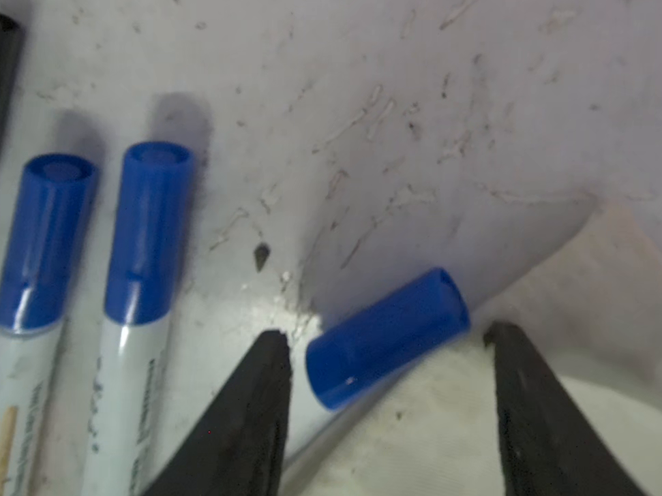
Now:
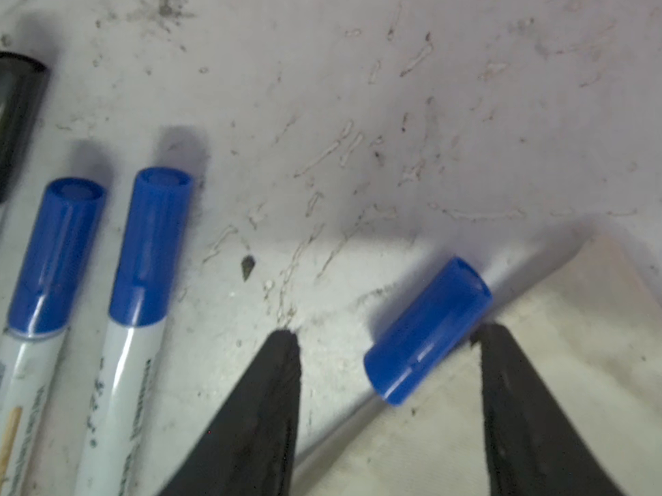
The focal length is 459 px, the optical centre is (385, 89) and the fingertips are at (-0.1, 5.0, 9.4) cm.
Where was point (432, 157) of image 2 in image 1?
[480, 128]
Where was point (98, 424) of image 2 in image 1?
[99, 428]
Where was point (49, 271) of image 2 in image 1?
[34, 261]
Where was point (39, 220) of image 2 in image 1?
[20, 203]
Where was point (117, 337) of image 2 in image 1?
[113, 336]
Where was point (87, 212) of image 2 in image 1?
[73, 194]
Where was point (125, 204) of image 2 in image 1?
[116, 184]
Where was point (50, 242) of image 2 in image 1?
[32, 228]
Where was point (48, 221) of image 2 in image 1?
[29, 205]
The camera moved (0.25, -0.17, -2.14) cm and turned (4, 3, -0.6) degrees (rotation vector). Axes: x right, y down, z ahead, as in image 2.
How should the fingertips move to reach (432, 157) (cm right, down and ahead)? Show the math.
Same point in image 1: (480, 128)
Lens distortion: small
Without the rotation = (480, 128) rotated by (-4, -3, 0.6) degrees = (455, 161)
Disparity in x = 455 - 432 = 23 px
Pixels from centre = 455 - 385 = 70 px
Depth = (focal length · move right - pixels from centre · move ahead) / disparity = (459 · 0.25 - 70 · (-2.14)) / 23 = (114.75 - (-149.8)) / 23 = 264.55 / 23 = 11.5 cm
Right of the camera = (x - centre x) · depth / focal length = (432 - 385) · 11.5 / 459 = 1.2 cm
Down from the camera = (y - centre y) · depth / focal length = (157 - 89) · 11.5 / 459 = 1.7 cm
Offset = (right, down, depth) - fingertips = (1.2, 1.7, 11.5) - (-0.1, 5.0, 9.4) = (1.3, -3.3, 2.1) cm
Would the fingertips close on that exact spot? no
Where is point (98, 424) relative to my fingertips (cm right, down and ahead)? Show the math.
Same point in image 1: (99, 428)
Lens distortion: small
Without the rotation = (99, 428) rotated by (-4, -3, 0.6) degrees = (42, 491)
Disparity in y = 491 - 424 = 67 px
Pixels from centre = 491 - 89 = 402 px
Depth = (focal length · move down - pixels from centre · move ahead) / disparity = (459 · (-0.17) - 402 · (-2.14)) / 67 = (-78.03 - (-860.28)) / 67 = 782.25 / 67 = 11.7 cm
Right of the camera ≈ -7.3 cm
Down from the camera ≈ 8.0 cm
Offset = (right, down, depth) - fingertips = (-7.3, 8.0, 11.7) - (-0.1, 5.0, 9.4) = (-7.2, 3.0, 2.3) cm
Would the fingertips close on that exact spot? no
